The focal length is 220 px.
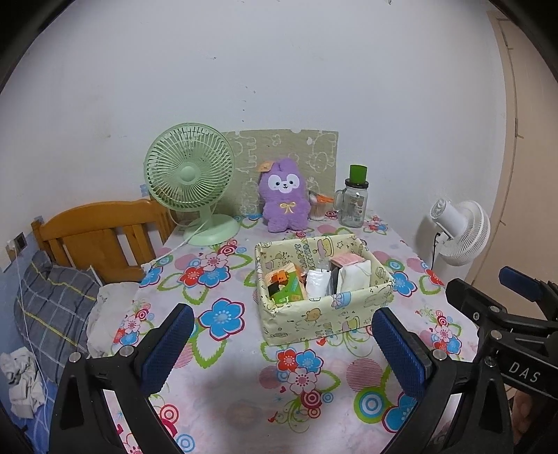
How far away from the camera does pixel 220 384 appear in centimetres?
24.6

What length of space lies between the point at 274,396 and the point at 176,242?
49.4 centimetres

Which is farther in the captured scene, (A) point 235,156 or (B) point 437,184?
(B) point 437,184

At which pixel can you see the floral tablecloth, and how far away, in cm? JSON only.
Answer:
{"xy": [227, 384], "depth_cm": 24.8}

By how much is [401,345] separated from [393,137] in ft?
2.567

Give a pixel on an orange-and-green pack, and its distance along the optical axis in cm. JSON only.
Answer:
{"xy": [284, 283], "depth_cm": 31.8}

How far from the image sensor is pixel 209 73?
0.467 meters

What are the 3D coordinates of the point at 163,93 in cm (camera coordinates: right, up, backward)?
(-37.0, 47.3, -47.2)

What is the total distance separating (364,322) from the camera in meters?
0.311

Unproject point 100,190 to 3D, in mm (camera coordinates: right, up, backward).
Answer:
(-694, 206, -587)

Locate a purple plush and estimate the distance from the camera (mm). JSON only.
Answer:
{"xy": [286, 199], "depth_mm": 590}

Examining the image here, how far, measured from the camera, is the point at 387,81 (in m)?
0.516

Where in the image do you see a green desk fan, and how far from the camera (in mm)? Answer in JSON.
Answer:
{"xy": [190, 174], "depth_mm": 414}

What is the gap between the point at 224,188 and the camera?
19.42 inches

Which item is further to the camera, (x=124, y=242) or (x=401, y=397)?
(x=124, y=242)

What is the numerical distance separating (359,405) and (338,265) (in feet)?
0.738

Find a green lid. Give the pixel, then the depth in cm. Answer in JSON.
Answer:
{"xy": [358, 174], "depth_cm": 56.2}

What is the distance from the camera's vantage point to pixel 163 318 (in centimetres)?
34.2

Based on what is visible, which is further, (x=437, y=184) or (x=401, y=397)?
(x=437, y=184)

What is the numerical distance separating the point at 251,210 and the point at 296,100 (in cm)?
39.5

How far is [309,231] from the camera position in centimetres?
62.0

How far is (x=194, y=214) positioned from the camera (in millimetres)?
699

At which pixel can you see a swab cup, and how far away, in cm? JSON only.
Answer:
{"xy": [317, 207], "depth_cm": 65.8}
